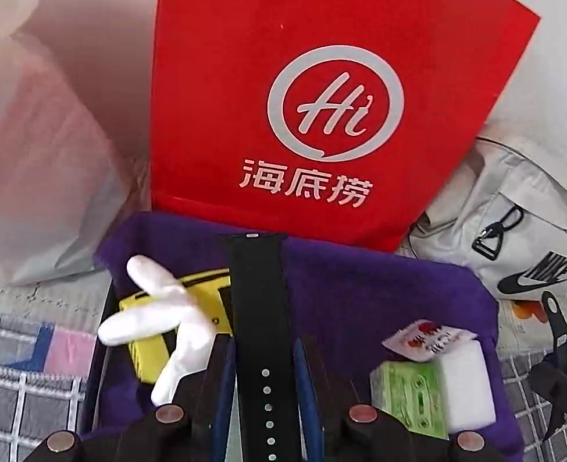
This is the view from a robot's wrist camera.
Operator: Tell me if pixel (429, 368) is nearer to the camera than 20 inches. (yes/no)
Robot: Yes.
Operator: Which is more close to camera, pixel (523, 381) or pixel (124, 454)?
Robot: It's pixel (124, 454).
Operator: Please tell me the depth of pixel (515, 202) as seen from the camera.
Robot: 11.5 inches, roughly.
Operator: Please tell me the depth of pixel (77, 119) as seen from the camera.
Robot: 7.6 inches or so.
Operator: How far from the camera would you say pixel (56, 243) is?
Robot: I'd say 8.3 inches.
Operator: In the actual world, pixel (298, 317) is how far from pixel (124, 454)?
Robot: About 8.9 inches, straight-line.
Operator: Given 22 inches, is pixel (298, 317) nearer the camera than that? (yes/no)
Robot: Yes.
